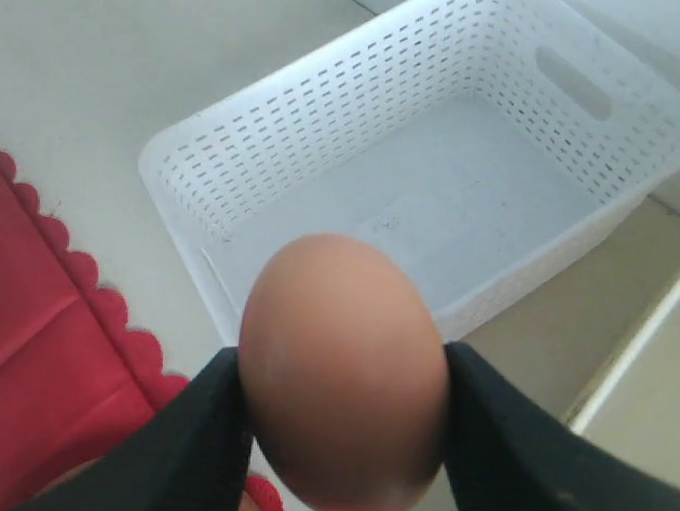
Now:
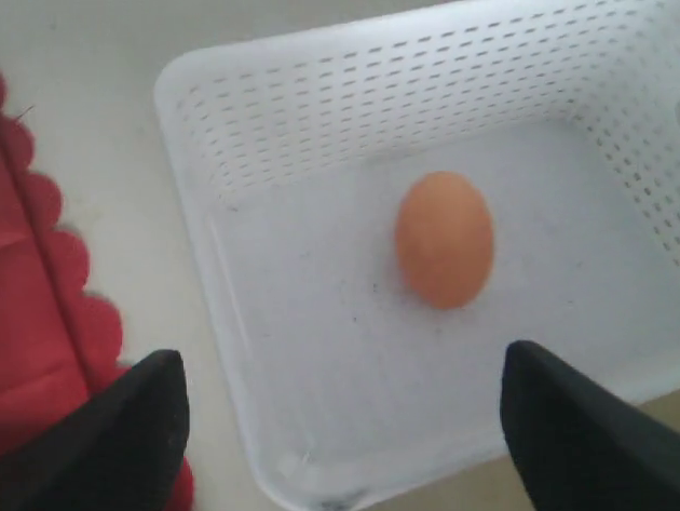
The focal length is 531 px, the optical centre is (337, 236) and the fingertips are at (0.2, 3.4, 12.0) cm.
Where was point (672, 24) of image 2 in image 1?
[510, 0]
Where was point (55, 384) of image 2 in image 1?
[120, 398]
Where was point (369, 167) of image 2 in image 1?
[324, 177]
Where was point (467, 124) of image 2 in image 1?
[390, 122]
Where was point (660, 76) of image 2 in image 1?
[515, 40]
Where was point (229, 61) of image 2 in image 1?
[184, 132]
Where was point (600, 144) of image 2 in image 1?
[501, 104]
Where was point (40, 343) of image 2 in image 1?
[103, 371]
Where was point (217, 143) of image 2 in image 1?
[197, 193]
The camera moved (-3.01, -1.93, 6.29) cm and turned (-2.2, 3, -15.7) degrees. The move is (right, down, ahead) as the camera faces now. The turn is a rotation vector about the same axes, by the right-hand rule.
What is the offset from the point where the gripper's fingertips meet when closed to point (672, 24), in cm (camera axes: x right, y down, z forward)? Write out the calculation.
Match in image 1: (510, 0)
Lens distortion: small
Corrected for the turn = (510, 0) rotated by (2.2, -3, 15.7) degrees = (542, 32)
Shift in x = 542 - 672 = -130 px
Pixels from centre = 542 - 337 = 205 px
Depth = (focal length × move right - pixels from centre × move ahead) / shift = (531 × (-3.01) - 205 × 6.29) / (-130) = (-1598.31 - 1289.45) / (-130) = -2887.76 / (-130) = 22.2 cm
Right of the camera = (x - centre x) × depth / focal length = (672 - 337) × 22.2 / 531 = 14.0 cm
Down from the camera = (y - centre y) × depth / focal length = (24 - 236) × 22.2 / 531 = -8.9 cm
Offset = (right, down, depth) - fingertips = (14.0, -8.9, 22.2) - (0.2, 3.4, 12.0) = (13.8, -12.3, 10.2) cm
If I closed now, would that point be between the fingertips? no
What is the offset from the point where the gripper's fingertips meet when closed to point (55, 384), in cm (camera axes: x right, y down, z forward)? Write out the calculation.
Match in image 1: (120, 398)
Lens distortion: small
Corrected for the turn = (120, 398) rotated by (2.2, -3, 15.7) degrees = (55, 311)
Shift in y = 311 - 384 = -73 px
Pixels from centre = 311 - 236 = 75 px
Depth = (focal length × move down - pixels from centre × move ahead) / shift = (531 × (-1.93) - 75 × 6.29) / (-73) = (-1024.83 - 471.75) / (-73) = -1496.58 / (-73) = 20.5 cm
Right of the camera ≈ -10.8 cm
Down from the camera ≈ 5.6 cm
Offset = (right, down, depth) - fingertips = (-10.8, 5.6, 20.5) - (0.2, 3.4, 12.0) = (-11.0, 2.2, 8.5) cm
If I closed now, would that point be between the fingertips? no
